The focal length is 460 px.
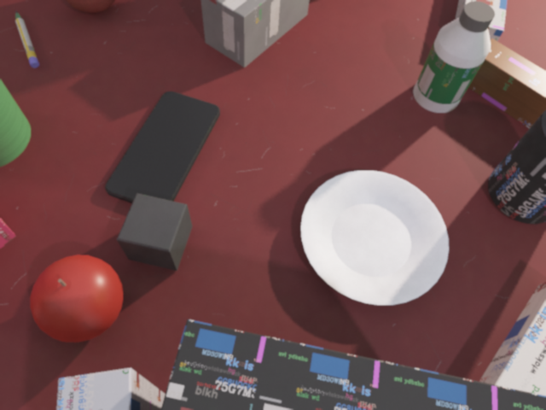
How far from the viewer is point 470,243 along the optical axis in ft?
1.495

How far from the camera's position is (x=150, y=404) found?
10.54 inches

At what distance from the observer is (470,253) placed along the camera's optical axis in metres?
0.451

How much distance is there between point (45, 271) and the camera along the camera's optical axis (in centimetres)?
36.4

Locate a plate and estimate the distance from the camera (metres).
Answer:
(374, 237), 0.449 metres

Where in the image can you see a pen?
[26, 41]

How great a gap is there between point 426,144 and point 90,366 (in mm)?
404

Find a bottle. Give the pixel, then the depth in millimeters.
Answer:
[455,59], 469 millimeters

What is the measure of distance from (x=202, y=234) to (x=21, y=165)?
20.7 centimetres

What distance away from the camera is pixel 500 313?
16.63 inches

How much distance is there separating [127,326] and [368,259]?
0.229m

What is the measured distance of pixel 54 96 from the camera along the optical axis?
20.53 inches

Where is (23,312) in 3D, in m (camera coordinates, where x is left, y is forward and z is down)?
(0.220, 0.403, 0.094)

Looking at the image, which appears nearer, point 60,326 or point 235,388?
point 235,388

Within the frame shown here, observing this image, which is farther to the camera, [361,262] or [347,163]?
[347,163]

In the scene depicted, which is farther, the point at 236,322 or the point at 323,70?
the point at 323,70

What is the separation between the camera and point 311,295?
0.422 m

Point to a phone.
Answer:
(164,149)

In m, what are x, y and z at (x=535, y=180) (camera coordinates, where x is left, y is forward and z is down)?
(-0.239, 0.416, -0.022)

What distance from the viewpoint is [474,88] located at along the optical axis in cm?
55.1

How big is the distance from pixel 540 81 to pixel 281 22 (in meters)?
0.304
